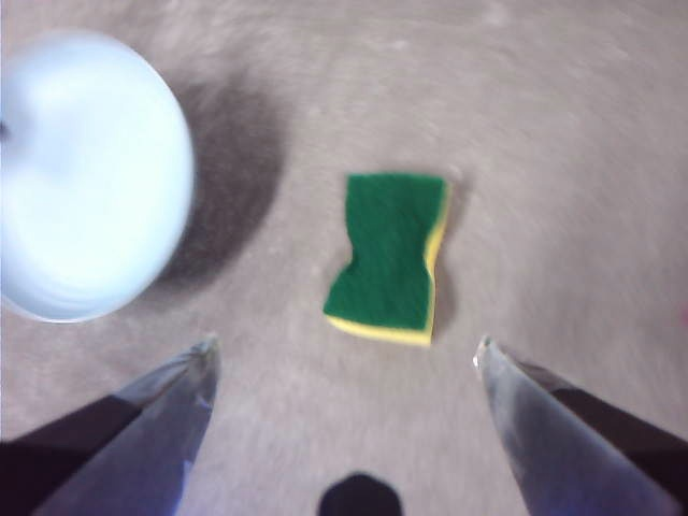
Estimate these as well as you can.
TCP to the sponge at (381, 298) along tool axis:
15cm
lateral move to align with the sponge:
Right by 2cm
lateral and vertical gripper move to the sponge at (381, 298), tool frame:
Right by 2cm, down by 6cm
